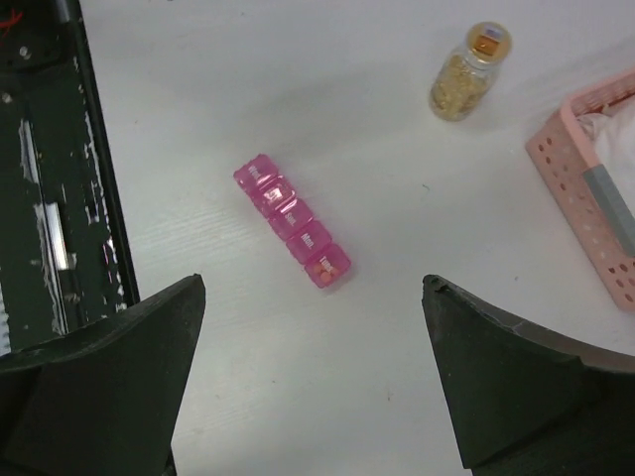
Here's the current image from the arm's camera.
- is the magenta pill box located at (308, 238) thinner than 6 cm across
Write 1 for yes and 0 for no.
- 1
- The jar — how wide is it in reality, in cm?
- About 4.8 cm, judging by the image.
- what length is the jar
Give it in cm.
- My estimate is 10.0 cm.
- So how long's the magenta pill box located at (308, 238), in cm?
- 14.2 cm, roughly.
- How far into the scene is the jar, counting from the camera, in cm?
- Maybe 34.0 cm.
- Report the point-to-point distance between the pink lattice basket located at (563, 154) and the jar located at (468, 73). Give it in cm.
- approx 11.5 cm
